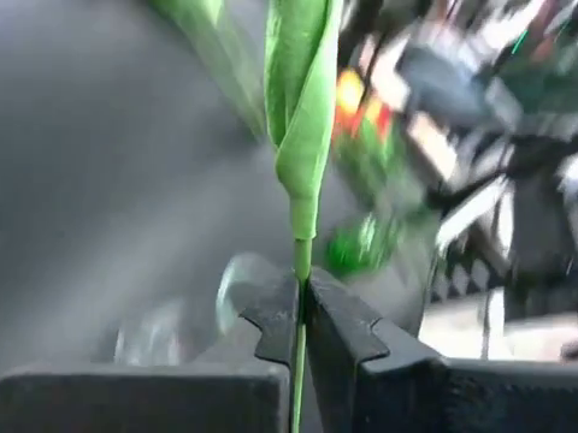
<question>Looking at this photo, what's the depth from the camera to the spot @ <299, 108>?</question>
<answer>3.6 inches</answer>
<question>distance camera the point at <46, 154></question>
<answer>12.2 inches</answer>
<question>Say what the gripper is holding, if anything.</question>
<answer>A thin green stem.</answer>
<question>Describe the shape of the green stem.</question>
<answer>Long, thin and straight.</answer>
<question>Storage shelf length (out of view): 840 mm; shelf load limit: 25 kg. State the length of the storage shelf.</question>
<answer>840 mm.</answer>
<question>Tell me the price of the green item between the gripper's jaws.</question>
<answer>Can't tell from the photo.</answer>
